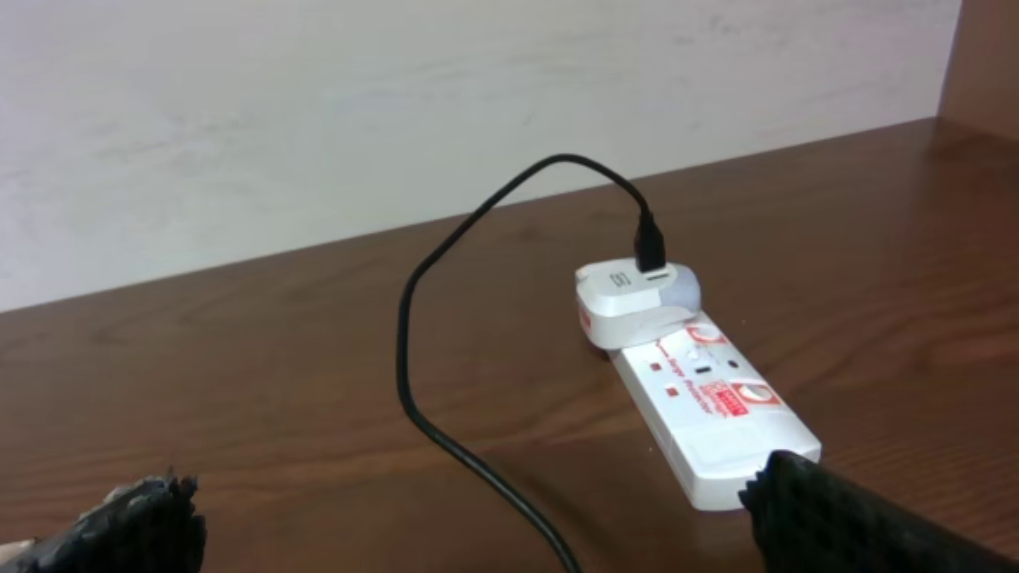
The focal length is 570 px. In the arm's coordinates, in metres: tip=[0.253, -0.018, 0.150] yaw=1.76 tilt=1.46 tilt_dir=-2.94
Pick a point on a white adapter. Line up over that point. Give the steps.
White adapter: at (638, 305)
Going straight down, the gripper lands: below the image
Error right in the image ≈ 0.086 m
Error up in the image ≈ 0.217 m
Image right, in the arm's axes = (cos(yaw), sin(yaw)) = (cos(1.76), sin(1.76)) = (-0.188, 0.982)
Image up, in the arm's axes = (-sin(yaw), cos(yaw)) = (-0.982, -0.188)
Move = error right × image right + error up × image up = 0.086 × (-0.188, 0.982) + 0.217 × (-0.982, -0.188) = (-0.229, 0.044) m
New position = tip + move = (0.253, -0.018) + (-0.229, 0.044) = (0.024, 0.026) m
Length of the move = √((-0.229)² + 0.044²) = 0.233 m
Lined up before the move (within 0.02 m)? 0.233 ≥ 0.02, so no
